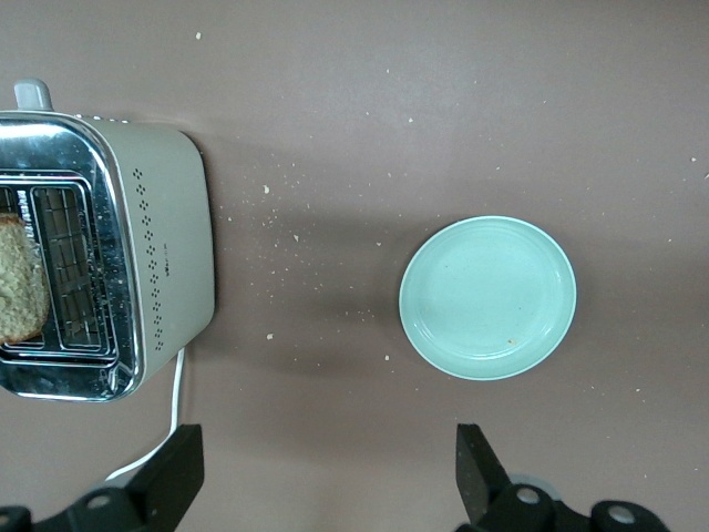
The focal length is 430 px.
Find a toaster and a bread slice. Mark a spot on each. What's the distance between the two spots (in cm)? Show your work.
Toaster: pixel (106, 193), depth ≈ 32.9 cm
Bread slice: pixel (23, 277), depth ≈ 36.1 cm
Offset across the image ≈ 11.1 cm
Depth offset = 36.1 - 32.9 = 3.2 cm
Total distance = sqrt(offset across the image^2 + depth offset^2) = sqrt(11.1^2 + 3.2^2) = 11.6 cm
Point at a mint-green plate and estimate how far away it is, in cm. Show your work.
Position in the image: (489, 293)
Edges: (400, 298), (575, 298)
Span in pixels = 575 - 400 = 175 px
Actual span ≈ 19.8 cm
Depth = focal length * actual span / span in pixels = 430 * 19.8 / 175 = 48.7 cm
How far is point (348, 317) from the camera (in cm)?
53.4
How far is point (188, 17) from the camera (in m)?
0.46
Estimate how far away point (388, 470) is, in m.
0.59
